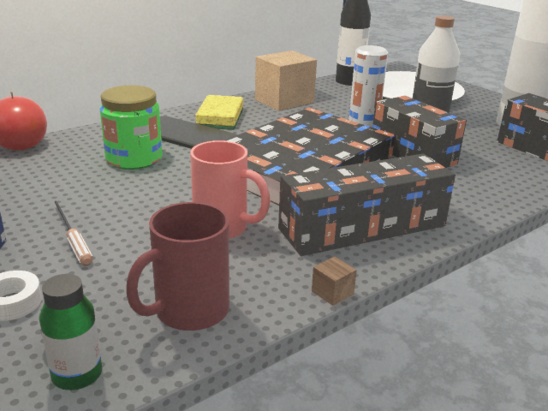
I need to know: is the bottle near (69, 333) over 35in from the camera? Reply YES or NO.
NO
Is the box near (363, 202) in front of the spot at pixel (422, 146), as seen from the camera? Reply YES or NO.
YES
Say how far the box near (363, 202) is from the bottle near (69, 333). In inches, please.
13.9in
